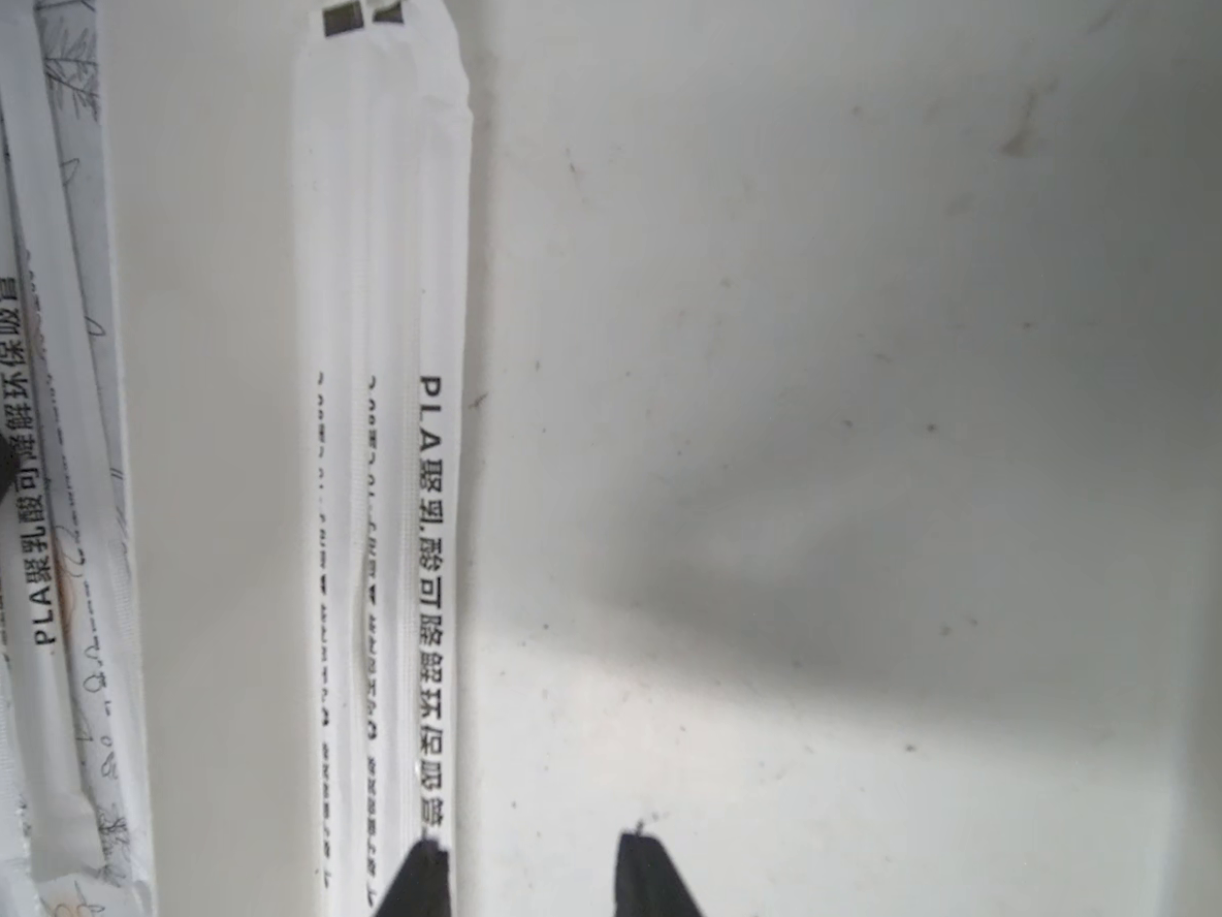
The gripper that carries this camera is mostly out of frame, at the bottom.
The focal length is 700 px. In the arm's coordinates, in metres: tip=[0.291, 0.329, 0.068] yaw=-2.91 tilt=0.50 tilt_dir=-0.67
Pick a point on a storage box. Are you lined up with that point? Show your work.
Storage box: pixel (893, 397)
Going straight down, the gripper lands at: (612, 730)
Gap right in the picture: about 0.048 m
Gap up in the picture: about 0.063 m
Picture right, in the arm's axes = (cos(yaw), sin(yaw)) = (cos(-2.91), sin(-2.91)) = (-0.973, -0.230)
Picture up, in the arm's axes = (-sin(yaw), cos(yaw)) = (0.230, -0.973)
Move = gap right * picture right + gap up * picture up = 0.048 * (-0.973, -0.230) + 0.063 * (0.230, -0.973) = (-0.032, -0.072) m
Target = tip + move = (0.291, 0.329) + (-0.032, -0.072) = (0.259, 0.257) m
Length of the move = sqrt((-0.032)^2 + (-0.072)^2) = 0.079 m
Lined up (within 0.02 m)? 0.079 >= 0.02, so no
